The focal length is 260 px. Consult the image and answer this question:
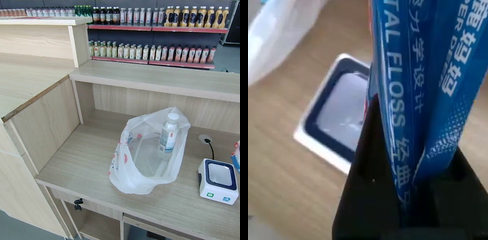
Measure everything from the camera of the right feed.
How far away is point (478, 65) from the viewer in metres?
0.066

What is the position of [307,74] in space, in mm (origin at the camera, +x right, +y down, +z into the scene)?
(-78, -59, 337)

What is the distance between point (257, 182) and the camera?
33.2cm

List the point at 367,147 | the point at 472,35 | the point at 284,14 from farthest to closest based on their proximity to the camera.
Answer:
the point at 284,14, the point at 367,147, the point at 472,35

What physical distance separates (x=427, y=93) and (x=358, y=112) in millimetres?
175

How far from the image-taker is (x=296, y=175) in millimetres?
320

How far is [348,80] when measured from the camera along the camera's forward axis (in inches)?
10.05

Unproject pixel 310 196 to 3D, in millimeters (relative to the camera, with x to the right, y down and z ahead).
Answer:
(-68, 90, 311)

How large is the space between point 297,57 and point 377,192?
30.6 centimetres

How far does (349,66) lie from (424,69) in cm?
19.1

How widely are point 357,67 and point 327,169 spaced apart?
5.05 inches

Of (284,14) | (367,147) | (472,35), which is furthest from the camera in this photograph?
(284,14)

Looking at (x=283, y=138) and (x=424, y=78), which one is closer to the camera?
(x=424, y=78)

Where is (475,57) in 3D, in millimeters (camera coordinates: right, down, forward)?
(27, -16, 64)

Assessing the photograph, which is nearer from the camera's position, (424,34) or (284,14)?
(424,34)

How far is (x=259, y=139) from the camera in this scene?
13.41 inches

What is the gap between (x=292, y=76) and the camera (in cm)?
34.3

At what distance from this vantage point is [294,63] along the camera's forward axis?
0.346m

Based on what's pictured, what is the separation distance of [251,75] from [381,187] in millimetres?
268

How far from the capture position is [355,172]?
0.267 ft

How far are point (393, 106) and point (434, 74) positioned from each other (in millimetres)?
16

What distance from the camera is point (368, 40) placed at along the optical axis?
0.324 meters
